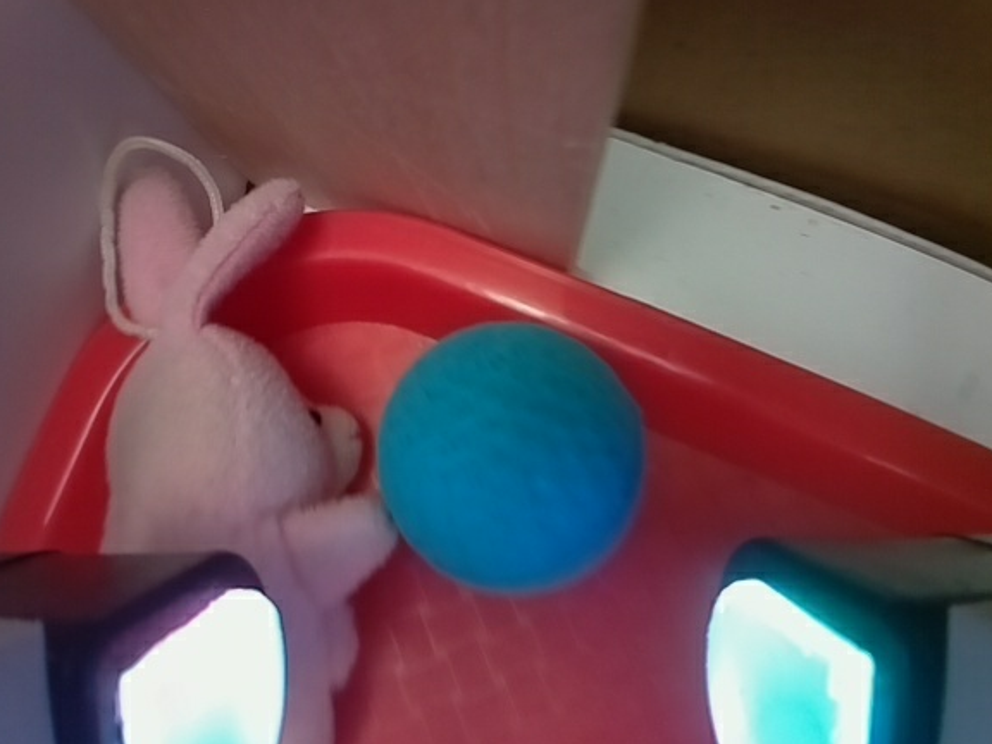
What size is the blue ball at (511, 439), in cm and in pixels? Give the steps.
Real size ≈ 4.0 cm
Edges: (511, 324), (511, 593)
Apparent size = 593 − 324 = 269 px
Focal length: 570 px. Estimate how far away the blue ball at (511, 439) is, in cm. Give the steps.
Distance from the camera = focal length × real size / apparent size = 570 × 4.0 / 269 = 8.5 cm
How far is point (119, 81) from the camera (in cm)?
9.2
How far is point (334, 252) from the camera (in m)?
0.107
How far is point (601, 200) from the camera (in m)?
0.127
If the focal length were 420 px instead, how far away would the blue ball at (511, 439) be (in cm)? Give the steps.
Distance from the camera = focal length × real size / apparent size = 420 × 4.0 / 269 = 6.2 cm
